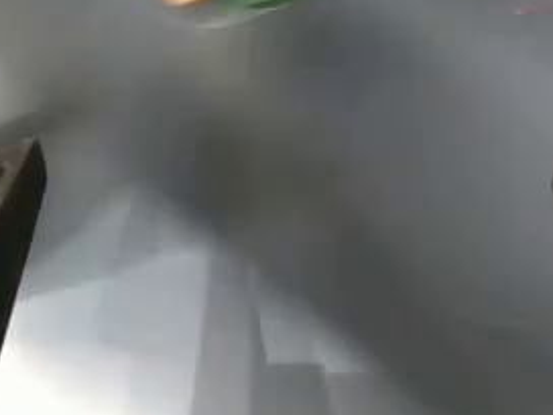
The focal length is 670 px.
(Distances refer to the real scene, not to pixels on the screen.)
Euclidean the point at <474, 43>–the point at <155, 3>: 15 centimetres
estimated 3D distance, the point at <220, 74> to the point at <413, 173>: 9 centimetres
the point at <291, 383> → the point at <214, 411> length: 3 centimetres
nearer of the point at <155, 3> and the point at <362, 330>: The point at <362, 330>
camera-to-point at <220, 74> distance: 29 centimetres
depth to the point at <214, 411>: 23 centimetres
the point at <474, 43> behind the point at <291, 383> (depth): 6 centimetres
